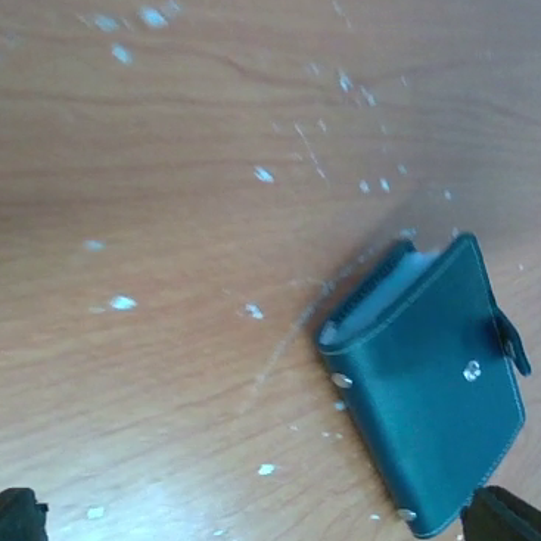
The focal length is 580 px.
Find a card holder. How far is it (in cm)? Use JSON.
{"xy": [419, 348], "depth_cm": 21.3}
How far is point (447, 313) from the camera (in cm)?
21.8
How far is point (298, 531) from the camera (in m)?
0.214
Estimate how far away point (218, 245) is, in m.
0.188
